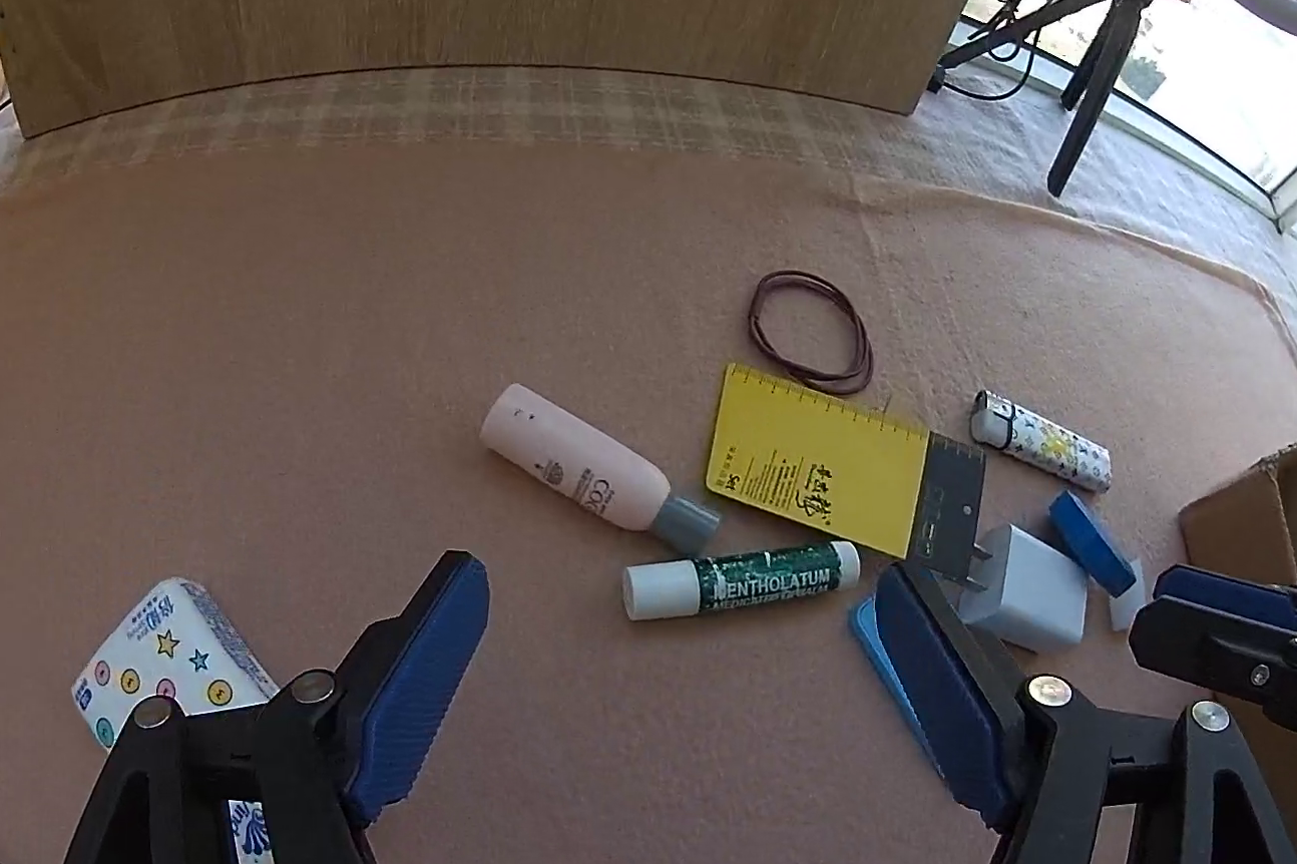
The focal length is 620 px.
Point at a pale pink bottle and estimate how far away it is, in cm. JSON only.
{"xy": [531, 431], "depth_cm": 16.5}
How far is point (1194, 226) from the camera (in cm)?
45.0
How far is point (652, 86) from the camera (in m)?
0.283
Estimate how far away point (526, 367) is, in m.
0.194
